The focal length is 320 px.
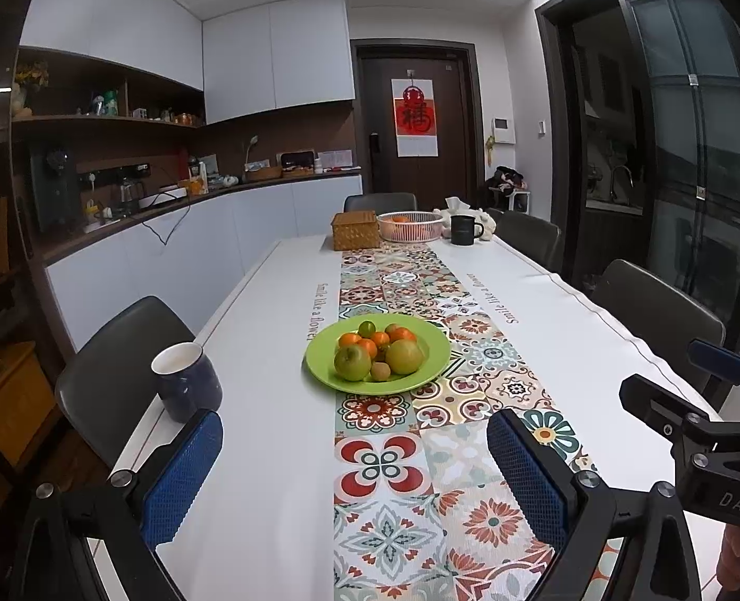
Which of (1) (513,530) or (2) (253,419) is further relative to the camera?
(2) (253,419)

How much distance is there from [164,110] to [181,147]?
380 millimetres

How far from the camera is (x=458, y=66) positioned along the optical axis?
2.062m

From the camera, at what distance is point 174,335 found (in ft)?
1.863

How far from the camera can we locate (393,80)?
211.3 centimetres

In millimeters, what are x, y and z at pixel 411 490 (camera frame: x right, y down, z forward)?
(43, 184, 275)

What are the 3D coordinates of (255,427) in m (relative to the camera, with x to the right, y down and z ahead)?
(-0.143, 0.159, 0.362)

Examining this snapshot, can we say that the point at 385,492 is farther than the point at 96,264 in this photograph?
No

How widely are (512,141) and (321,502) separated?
8.706 feet

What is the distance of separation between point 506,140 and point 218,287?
2.302 metres

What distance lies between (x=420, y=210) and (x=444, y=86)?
1.100m

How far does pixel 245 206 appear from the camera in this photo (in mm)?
1983

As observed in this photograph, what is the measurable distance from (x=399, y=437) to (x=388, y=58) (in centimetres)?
268.7

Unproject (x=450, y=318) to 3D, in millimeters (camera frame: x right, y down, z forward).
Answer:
(153, 33, 597)

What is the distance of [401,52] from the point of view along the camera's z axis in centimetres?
198.3

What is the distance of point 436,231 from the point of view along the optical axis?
1.130 meters

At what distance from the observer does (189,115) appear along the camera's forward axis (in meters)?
1.700

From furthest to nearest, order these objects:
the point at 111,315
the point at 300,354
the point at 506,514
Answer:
the point at 111,315 → the point at 300,354 → the point at 506,514

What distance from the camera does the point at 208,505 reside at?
0.823 feet

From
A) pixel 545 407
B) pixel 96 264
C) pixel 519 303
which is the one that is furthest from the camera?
pixel 96 264

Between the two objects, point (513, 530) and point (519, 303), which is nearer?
point (513, 530)

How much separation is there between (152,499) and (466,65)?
2.845 meters

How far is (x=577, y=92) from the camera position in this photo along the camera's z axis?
4.627 feet
